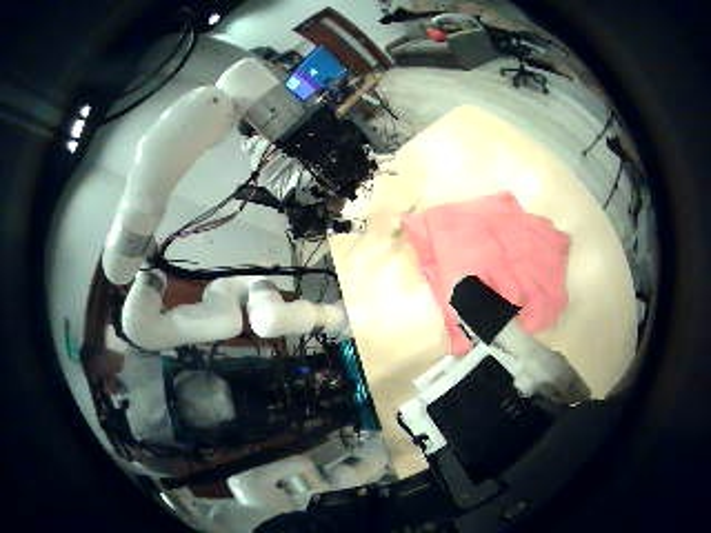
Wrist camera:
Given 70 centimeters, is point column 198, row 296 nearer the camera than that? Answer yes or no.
No
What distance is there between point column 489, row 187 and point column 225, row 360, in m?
That's roughly 1.128 meters.
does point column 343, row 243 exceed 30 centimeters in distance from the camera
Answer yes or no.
Yes
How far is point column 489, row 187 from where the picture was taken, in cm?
31.0 centimeters from the camera.
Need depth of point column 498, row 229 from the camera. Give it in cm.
I'd say 25.9 centimeters.
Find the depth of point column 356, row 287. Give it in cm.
The depth is 51.7 centimeters.
